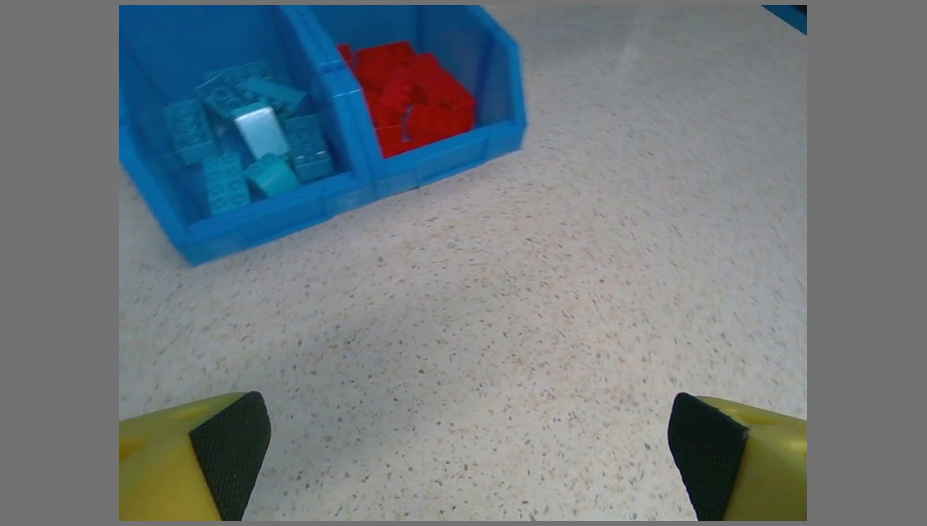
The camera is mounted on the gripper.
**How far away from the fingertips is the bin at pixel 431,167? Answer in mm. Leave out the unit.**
298

